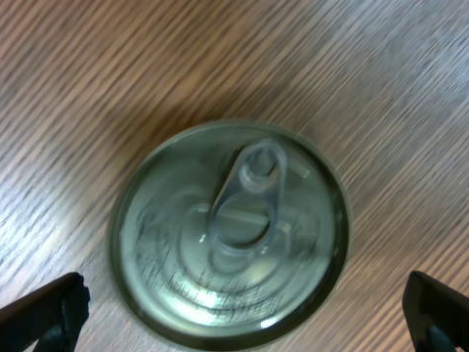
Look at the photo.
camera image wise should i go up or down to be aiming at the metal can
Answer:
The gripper should go up.
Given the gripper's current pointing direction, how far ahead of the fingertips is the metal can?
Answer:
1.3cm.
